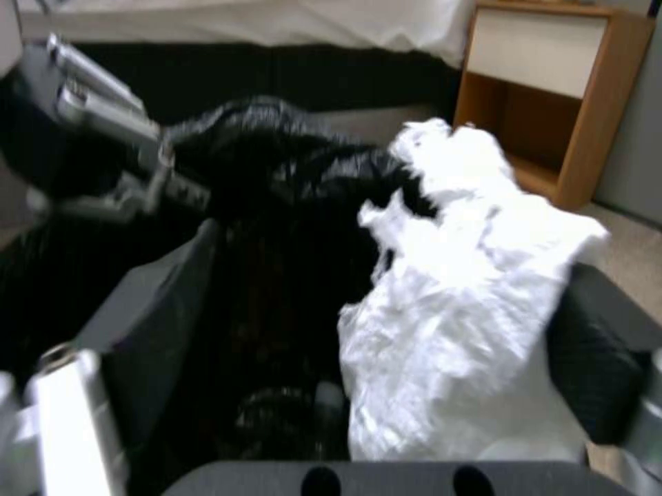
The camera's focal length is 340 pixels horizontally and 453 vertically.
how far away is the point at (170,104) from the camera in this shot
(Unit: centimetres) About 71.0 centimetres.
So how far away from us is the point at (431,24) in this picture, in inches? That's 38.1 inches.
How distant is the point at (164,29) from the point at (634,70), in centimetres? Somewhere around 125.3 centimetres.
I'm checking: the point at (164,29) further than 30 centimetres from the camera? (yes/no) Yes
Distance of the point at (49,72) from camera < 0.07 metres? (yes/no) No
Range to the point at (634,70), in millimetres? Approximately 967 millimetres.
